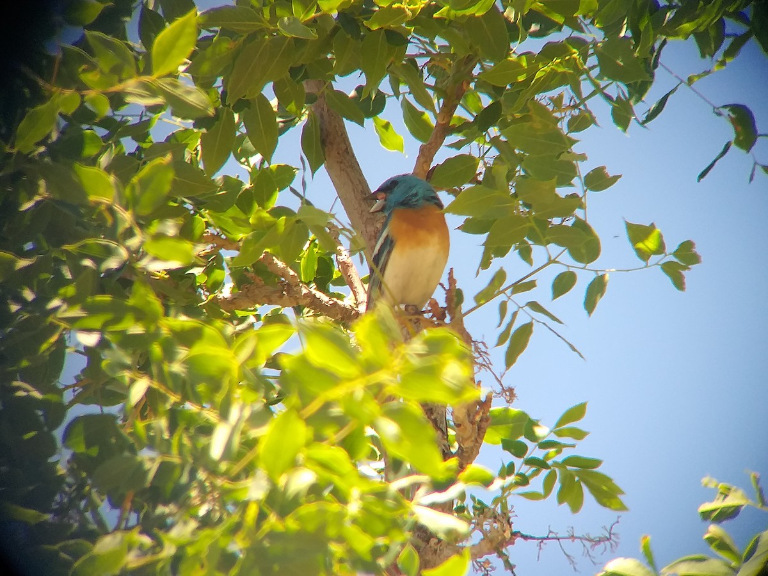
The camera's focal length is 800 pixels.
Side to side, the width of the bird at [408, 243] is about 5 centimetres.
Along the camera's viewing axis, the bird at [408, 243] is 58 centimetres out.
